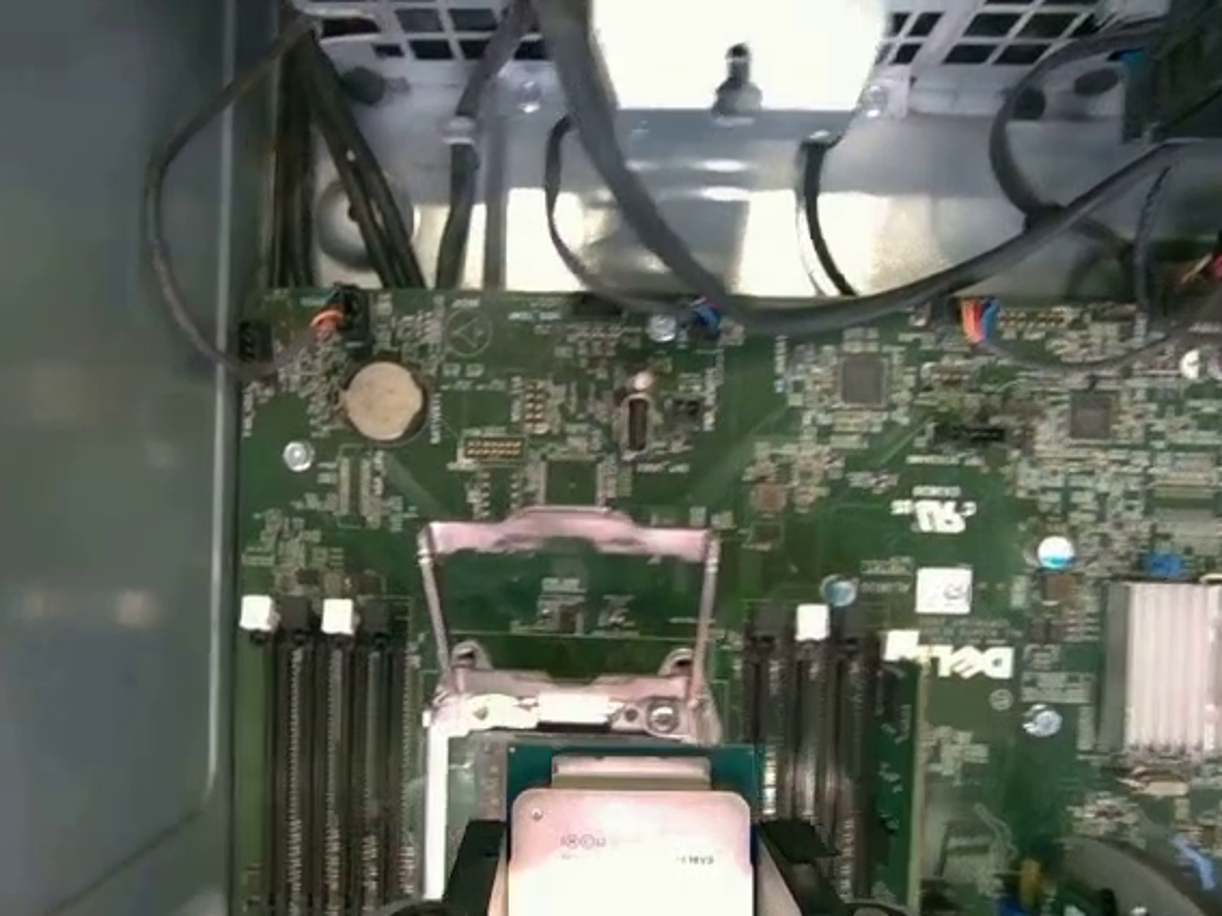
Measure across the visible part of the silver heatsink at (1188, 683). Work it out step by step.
Physical span ≈ 4.2 cm
Edges: (1188, 585), (1188, 753)
Apparent span = 753 − 585 = 168 px
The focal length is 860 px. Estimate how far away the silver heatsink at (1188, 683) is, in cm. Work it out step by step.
Distance from the camera = focal length × physical span ÷ apparent span = 860 × 4.2 ÷ 168 = 21.5 cm
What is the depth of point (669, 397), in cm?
22.2
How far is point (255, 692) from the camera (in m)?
0.227
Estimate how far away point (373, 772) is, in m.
0.226
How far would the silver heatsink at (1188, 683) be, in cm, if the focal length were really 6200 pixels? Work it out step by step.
Distance from the camera = focal length × physical span ÷ apparent span = 6200 × 4.2 ÷ 168 = 155.0 cm
